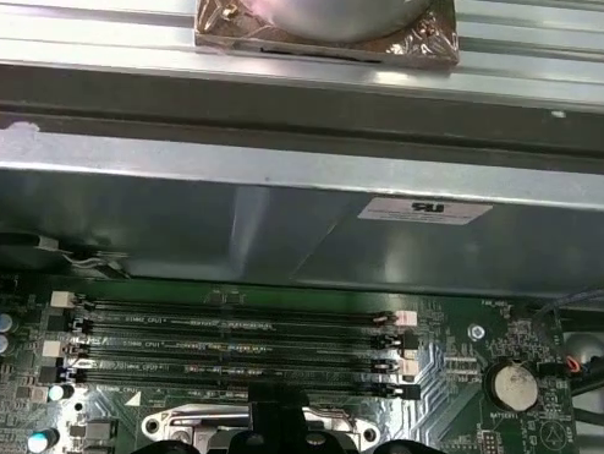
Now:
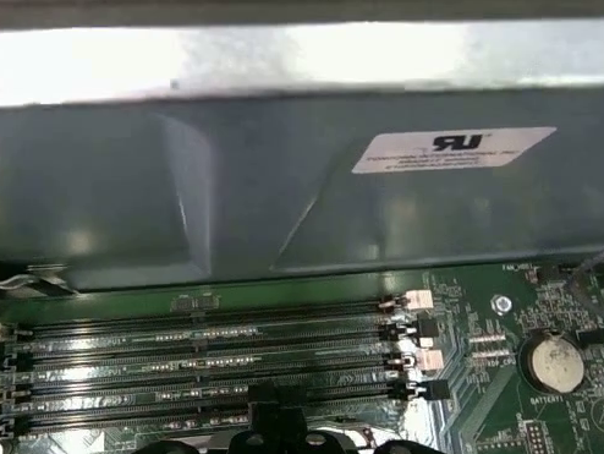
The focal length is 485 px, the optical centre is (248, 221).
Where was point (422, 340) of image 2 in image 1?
[405, 352]
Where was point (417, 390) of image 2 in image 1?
[395, 391]
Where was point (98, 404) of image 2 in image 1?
[139, 368]
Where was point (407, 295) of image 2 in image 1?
[397, 313]
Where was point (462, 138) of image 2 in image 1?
[431, 206]
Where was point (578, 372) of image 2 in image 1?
[532, 396]
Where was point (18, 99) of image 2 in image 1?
[193, 177]
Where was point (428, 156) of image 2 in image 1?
[410, 213]
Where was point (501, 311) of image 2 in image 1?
[476, 338]
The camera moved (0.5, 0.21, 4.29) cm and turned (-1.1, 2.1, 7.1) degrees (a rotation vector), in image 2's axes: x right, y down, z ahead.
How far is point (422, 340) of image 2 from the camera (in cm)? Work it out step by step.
Same point in image 1: (405, 352)
Lens distortion: small
With the camera's turn undone = (405, 352) rotated by (1.1, -2.1, -7.1) degrees = (399, 322)
Shift in x = 399 - 422 = -23 px
Pixels from centre = 399 - 248 = 151 px
Depth = (focal length · move right - pixels from centre · move ahead) / shift = (485 · 0.5 - 151 · 4.29) / (-23) = (242.5 - 647.79) / (-23) = -405.29 / (-23) = 17.6 cm
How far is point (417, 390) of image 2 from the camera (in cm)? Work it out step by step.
Same point in image 1: (395, 391)
Lens distortion: small
With the camera's turn undone = (395, 391) rotated by (1.1, -2.1, -7.1) degrees = (394, 361)
Shift in y = 361 - 390 = -29 px
Pixels from centre = 361 - 221 = 140 px
Depth = (focal length · move down - pixels from centre · move ahead) / shift = (485 · 0.21 - 140 · 4.29) / (-29) = (101.85 - 600.6) / (-29) = -498.75 / (-29) = 17.2 cm
